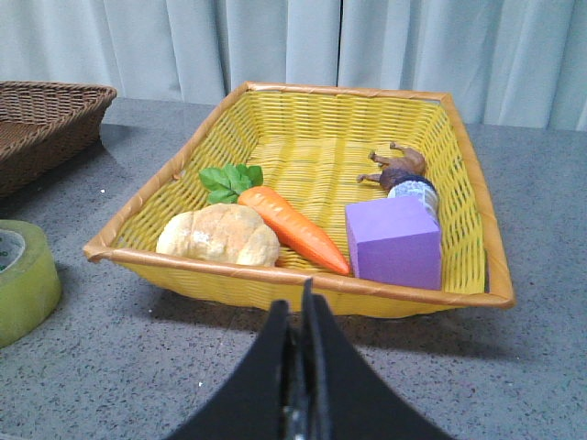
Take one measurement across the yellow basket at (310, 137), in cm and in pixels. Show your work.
Real size ≈ 30.0 cm
Edges: (140, 189), (493, 209)
Size in pixels = sqrt((493 - 140)^2 + (209 - 189)^2) = 354 px
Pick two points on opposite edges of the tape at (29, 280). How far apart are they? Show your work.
Real size ≈ 8.7 cm
Edges: (30, 224), (30, 330)
Size in pixels = 330 - 224 = 106 px
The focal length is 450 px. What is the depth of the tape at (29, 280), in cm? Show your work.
Distance = focal length * real size / size in pixels = 450 * 8.7 / 106 = 36.9 cm
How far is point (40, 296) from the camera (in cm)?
34.9
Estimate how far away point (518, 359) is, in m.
0.324
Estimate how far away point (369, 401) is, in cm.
7.0
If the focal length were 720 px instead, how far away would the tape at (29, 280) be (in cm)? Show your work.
Distance = focal length * real size / size in pixels = 720 * 8.7 / 106 = 59.1 cm
